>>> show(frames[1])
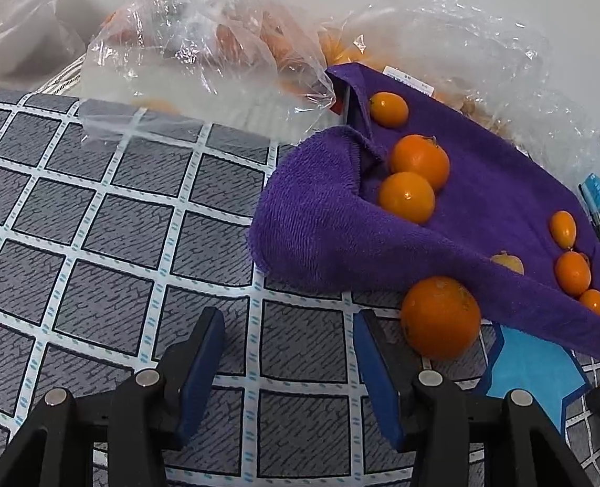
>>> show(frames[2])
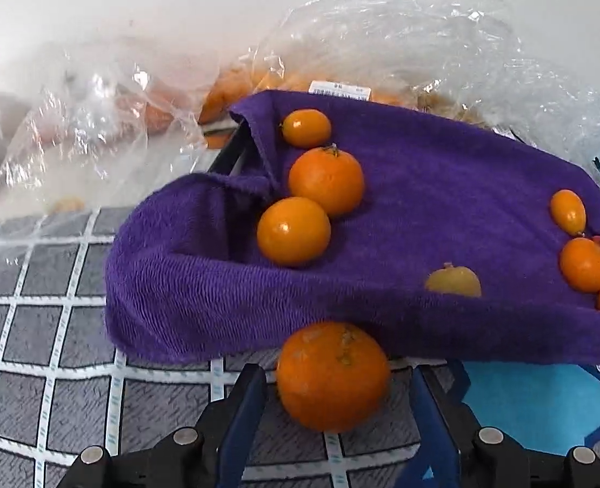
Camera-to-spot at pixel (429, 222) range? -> 198 mm.
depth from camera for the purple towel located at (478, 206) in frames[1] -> 237 mm.
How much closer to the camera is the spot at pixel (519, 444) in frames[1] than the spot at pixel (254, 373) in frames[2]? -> 53 mm.
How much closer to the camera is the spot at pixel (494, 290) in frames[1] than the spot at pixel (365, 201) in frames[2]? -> 57 mm.
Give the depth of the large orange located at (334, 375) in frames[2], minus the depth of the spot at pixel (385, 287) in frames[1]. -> -52 mm.
